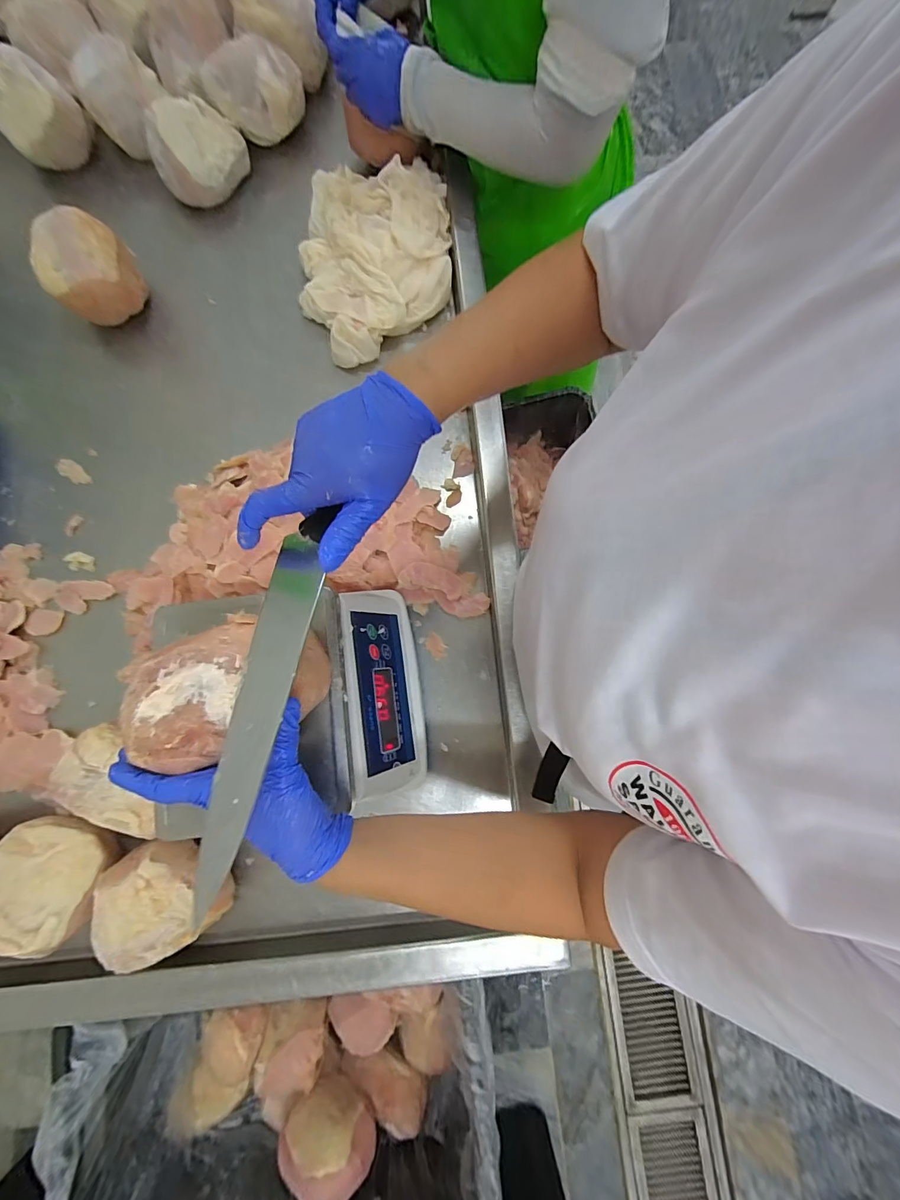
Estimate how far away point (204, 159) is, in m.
0.61
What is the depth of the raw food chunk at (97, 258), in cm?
61.1
